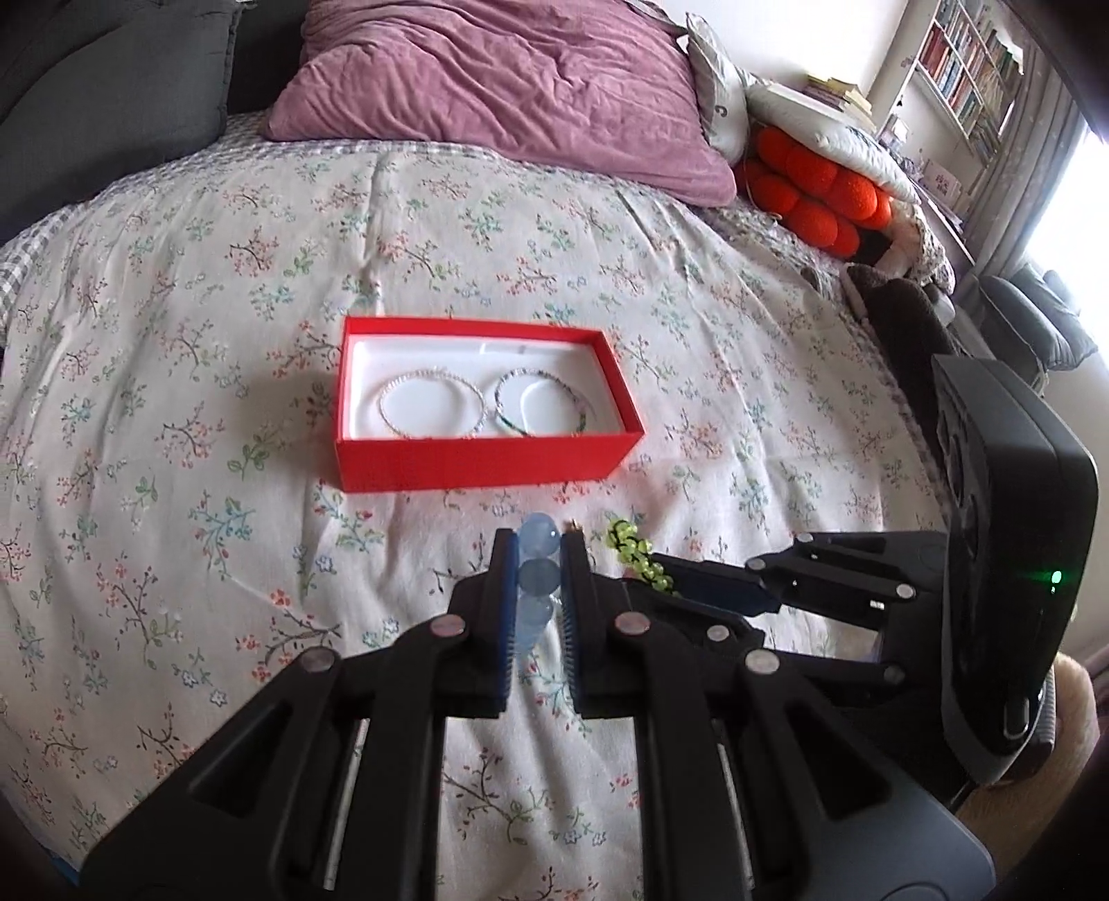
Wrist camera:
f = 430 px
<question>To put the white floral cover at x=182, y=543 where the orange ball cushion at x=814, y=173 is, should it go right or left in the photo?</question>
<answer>right</answer>
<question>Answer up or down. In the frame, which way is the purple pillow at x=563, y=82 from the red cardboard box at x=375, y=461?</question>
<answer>up</answer>
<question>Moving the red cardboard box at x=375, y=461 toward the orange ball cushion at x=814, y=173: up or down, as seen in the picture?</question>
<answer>up</answer>
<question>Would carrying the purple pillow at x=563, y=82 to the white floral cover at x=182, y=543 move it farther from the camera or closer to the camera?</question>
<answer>closer</answer>
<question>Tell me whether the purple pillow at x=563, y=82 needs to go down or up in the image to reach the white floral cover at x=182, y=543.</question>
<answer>down</answer>
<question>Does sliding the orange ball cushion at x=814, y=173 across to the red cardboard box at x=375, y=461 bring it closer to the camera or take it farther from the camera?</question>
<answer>closer</answer>
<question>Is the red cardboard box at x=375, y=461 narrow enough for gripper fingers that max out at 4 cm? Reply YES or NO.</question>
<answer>NO</answer>
